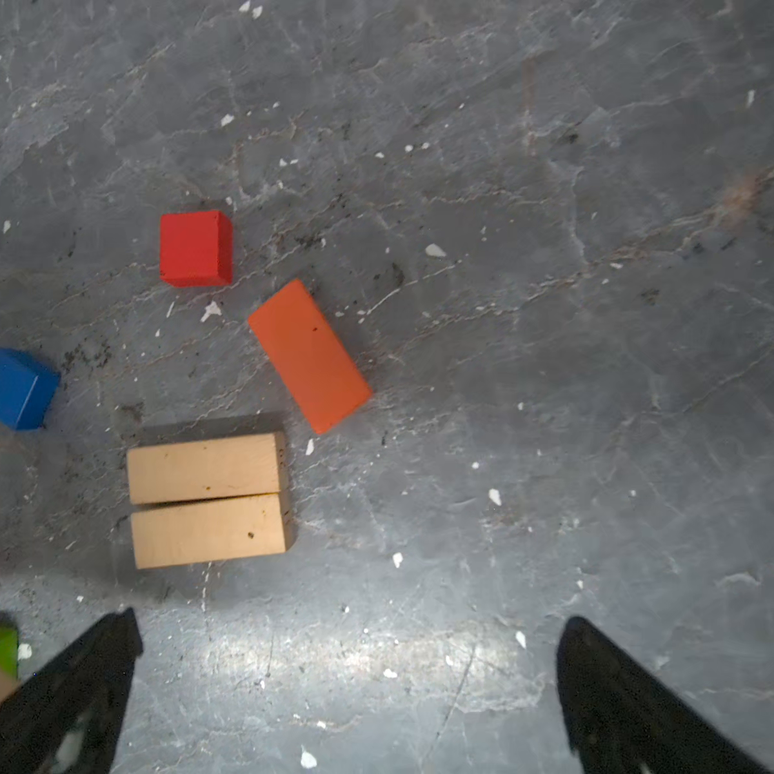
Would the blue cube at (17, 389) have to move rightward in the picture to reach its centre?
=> yes
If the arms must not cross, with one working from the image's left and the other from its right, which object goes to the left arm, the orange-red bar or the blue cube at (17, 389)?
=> the blue cube
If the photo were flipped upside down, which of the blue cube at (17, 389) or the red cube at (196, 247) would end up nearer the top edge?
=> the blue cube
